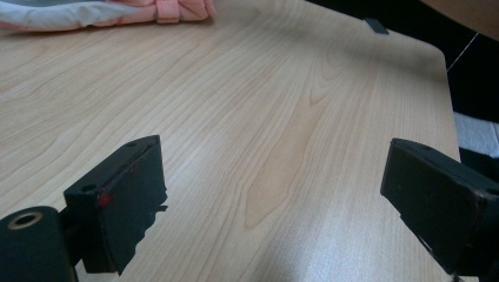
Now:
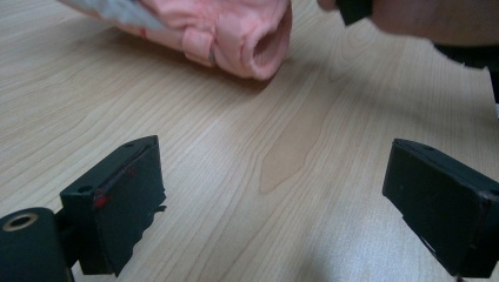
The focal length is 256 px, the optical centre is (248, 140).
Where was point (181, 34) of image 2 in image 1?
moved
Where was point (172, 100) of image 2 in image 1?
[152, 121]
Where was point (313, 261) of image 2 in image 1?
out of view
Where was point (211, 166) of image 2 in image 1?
[196, 198]
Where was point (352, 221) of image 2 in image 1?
[334, 255]
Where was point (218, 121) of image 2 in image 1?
[201, 146]
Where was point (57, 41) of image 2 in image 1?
[16, 44]
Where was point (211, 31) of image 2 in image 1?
moved
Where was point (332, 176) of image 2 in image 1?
[315, 207]
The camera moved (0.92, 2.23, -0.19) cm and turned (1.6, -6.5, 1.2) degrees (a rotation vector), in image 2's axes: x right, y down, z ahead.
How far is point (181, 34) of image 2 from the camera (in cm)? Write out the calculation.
Match in image 1: it moved, so can't triangulate
Estimated depth ≈ 18.9 cm
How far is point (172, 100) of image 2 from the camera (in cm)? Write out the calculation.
Match in image 1: (152, 121)
Lens distortion: small
Corrected for the turn = (152, 121) rotated by (-1.6, 6.5, -1.2) degrees = (184, 130)
Parallax in y = 130 - 100 = 30 px
Pixels from centre = 130 - 140 = -10 px
Depth = (focal length × move down - pixels from centre × move ahead) / parallax = (256 × 2.23 - (-10) × (-0.19)) / 30 = (570.88 - 1.9) / 30 = 568.98 / 30 = 19.0 cm
